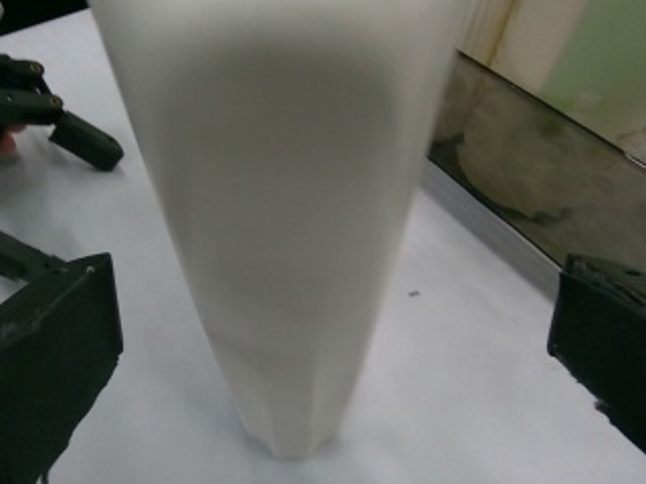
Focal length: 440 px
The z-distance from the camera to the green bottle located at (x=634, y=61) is 7.0in.
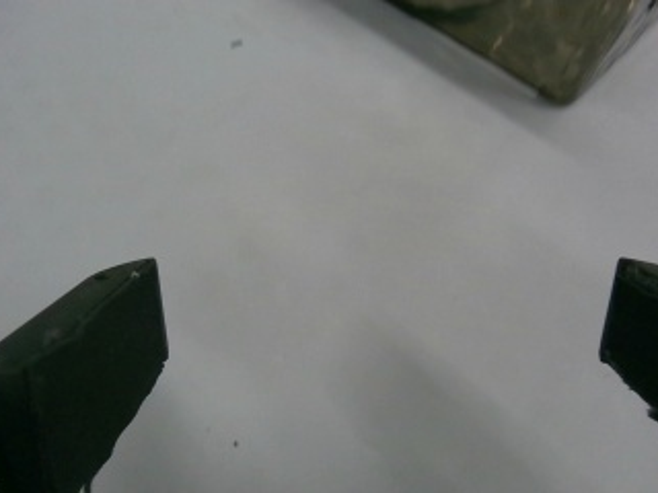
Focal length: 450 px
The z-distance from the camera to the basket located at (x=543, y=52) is 7.1in.
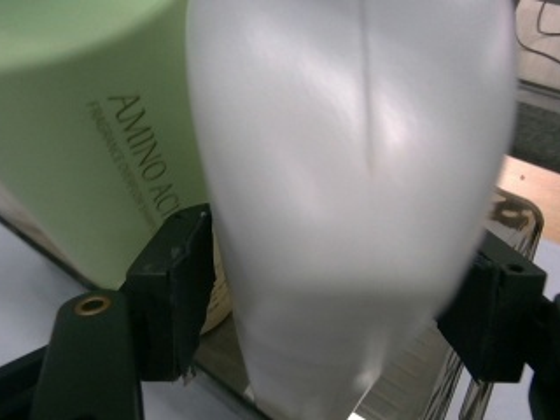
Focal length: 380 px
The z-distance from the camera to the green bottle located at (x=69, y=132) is 3.8in.
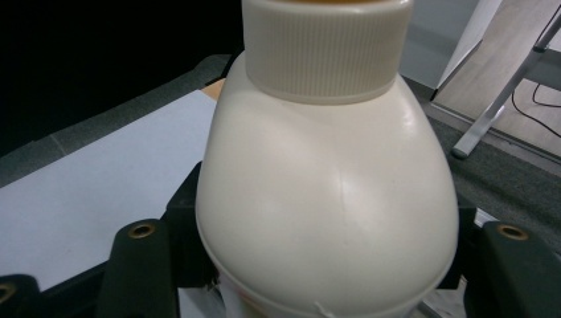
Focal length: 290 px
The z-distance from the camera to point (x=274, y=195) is 2.4in.
